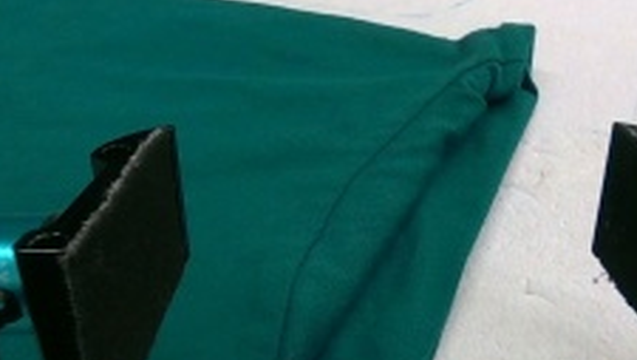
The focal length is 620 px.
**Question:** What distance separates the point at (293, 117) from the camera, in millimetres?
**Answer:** 206 mm

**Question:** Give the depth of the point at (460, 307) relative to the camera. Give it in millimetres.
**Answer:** 151 mm

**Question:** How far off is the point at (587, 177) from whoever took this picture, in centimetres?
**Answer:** 18.1 cm

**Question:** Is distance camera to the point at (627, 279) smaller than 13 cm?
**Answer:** Yes

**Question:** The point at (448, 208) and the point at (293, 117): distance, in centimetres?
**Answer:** 6.3 cm

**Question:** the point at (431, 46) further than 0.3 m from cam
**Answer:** No

